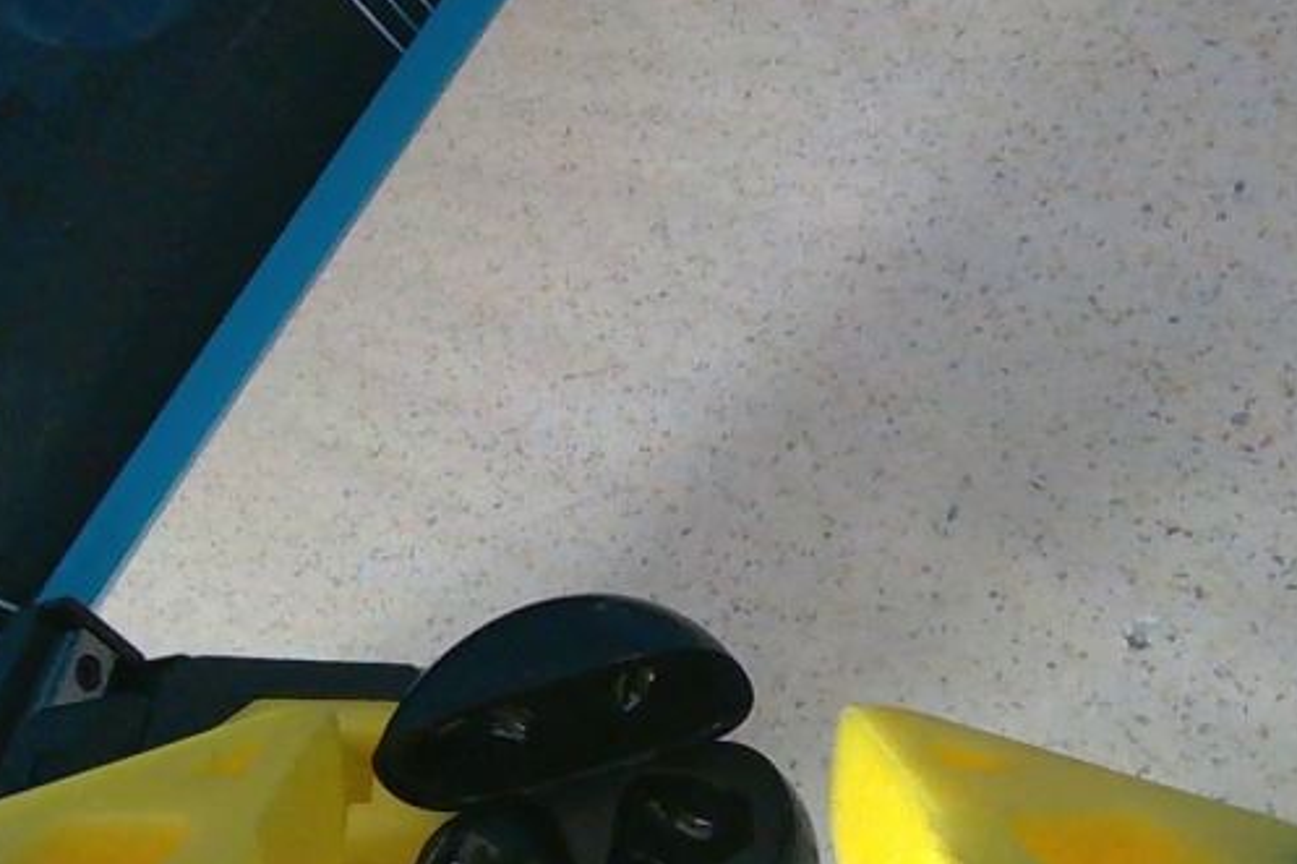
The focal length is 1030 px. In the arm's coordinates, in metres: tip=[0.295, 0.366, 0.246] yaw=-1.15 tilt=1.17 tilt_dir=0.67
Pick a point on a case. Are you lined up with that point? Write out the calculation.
Case: at (606, 852)
Going straight down, the gripper lands at: (721, 826)
Gap right in the image ≈ -0.014 m
Gap up in the image ≈ -0.001 m
Image right, in the arm's axes = (cos(yaw), sin(yaw)) = (cos(-1.15), sin(-1.15)) = (0.408, -0.913)
Image up, in the arm's axes = (-sin(yaw), cos(yaw)) = (0.913, 0.408)
Move = gap right × image right + gap up × image up = -0.014 × (0.408, -0.913) + (-0.001) × (0.913, 0.408) = (-0.007, 0.012) m
New position = tip + move = (0.295, 0.366) + (-0.007, 0.012) = (0.288, 0.378) m
Distance to move = √((-0.007)² + 0.012²) = 0.014 m
Lined up (within 0.02 m)? 0.014 < 0.02, so yes
